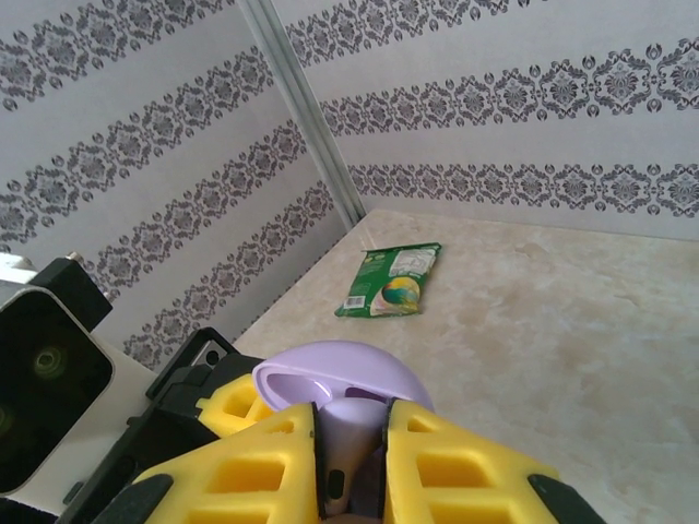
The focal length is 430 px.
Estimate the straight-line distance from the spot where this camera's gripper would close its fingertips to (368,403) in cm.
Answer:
0.8

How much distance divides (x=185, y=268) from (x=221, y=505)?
70.3cm

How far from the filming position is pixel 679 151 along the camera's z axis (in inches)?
18.21

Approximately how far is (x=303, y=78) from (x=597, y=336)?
62.5 centimetres

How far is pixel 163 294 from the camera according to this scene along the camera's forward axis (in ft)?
2.271

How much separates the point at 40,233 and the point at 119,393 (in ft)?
1.767

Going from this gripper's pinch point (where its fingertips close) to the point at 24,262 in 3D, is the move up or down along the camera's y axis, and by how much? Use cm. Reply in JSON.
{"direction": "up", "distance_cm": 3.7}

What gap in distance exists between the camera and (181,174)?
682 mm

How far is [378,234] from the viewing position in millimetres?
817

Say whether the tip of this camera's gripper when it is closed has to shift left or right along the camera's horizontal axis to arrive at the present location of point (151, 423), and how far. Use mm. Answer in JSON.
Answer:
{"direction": "left", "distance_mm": 68}

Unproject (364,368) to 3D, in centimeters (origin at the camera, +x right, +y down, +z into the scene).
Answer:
(0.3, 2.3, 9.9)

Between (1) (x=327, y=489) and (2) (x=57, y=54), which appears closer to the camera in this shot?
(1) (x=327, y=489)

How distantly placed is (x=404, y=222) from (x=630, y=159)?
38.9cm

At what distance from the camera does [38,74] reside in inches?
21.15

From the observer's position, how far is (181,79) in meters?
0.656

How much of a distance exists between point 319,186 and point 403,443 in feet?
2.712

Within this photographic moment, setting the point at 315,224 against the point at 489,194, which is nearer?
the point at 489,194

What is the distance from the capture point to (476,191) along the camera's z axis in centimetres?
68.8

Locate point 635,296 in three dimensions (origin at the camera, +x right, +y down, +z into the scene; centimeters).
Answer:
(32.7, 3.4, 48.7)

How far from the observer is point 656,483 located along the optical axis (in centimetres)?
34.4

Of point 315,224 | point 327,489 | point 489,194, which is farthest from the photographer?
point 315,224

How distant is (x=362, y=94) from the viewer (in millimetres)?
713

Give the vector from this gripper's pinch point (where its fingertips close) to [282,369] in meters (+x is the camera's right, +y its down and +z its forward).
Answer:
(-0.017, -0.011, 0.009)

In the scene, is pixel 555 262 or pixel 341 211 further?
pixel 341 211

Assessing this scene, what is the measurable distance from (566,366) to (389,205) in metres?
0.487

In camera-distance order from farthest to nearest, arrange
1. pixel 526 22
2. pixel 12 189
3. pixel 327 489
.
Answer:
pixel 12 189 > pixel 526 22 > pixel 327 489

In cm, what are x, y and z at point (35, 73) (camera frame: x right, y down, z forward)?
(-39.6, -24.3, 53.5)
